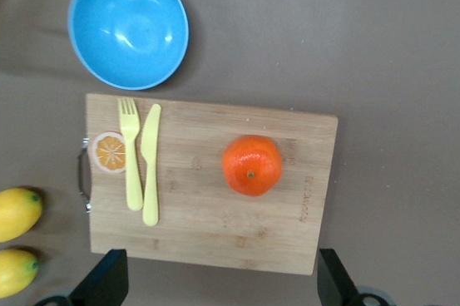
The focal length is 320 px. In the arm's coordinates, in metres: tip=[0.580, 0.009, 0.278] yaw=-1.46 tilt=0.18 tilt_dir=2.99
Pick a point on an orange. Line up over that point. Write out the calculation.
Orange: pixel (251, 159)
Spot straight below the gripper: (245, 128)
Error right in the picture ≈ 0.009 m
Error up in the picture ≈ -0.022 m
Picture right, in the arm's axes = (cos(yaw), sin(yaw)) = (cos(-1.46), sin(-1.46)) = (0.111, -0.994)
Picture up, in the arm's axes = (-sin(yaw), cos(yaw)) = (0.994, 0.111)
Move = error right · picture right + error up · picture up = 0.009 · (0.111, -0.994) + (-0.022) · (0.994, 0.111) = (-0.021, -0.011) m
Goal = tip + move = (0.580, 0.009) + (-0.021, -0.011) = (0.559, -0.002) m
Distance to move = √((-0.021)² + (-0.011)²) = 0.024 m
Lined up to begin with (within 0.02 m)? 0.024 ≥ 0.02, so no
